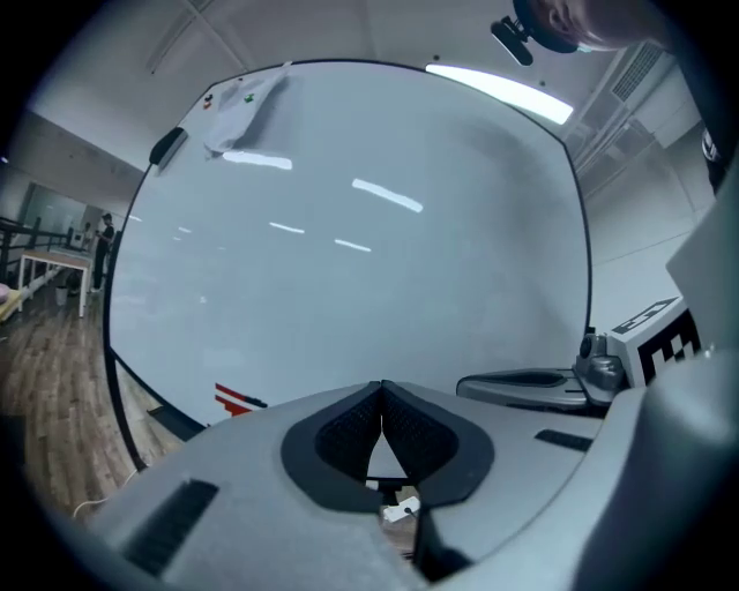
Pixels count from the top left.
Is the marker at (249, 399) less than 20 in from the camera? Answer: yes
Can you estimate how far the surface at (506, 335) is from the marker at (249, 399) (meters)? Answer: 0.404 m
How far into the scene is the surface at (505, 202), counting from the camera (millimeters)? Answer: 240 mm
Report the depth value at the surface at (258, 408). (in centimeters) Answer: 20.3 cm
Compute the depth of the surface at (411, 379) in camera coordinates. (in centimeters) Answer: 21.9 cm
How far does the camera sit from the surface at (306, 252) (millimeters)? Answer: 217 mm
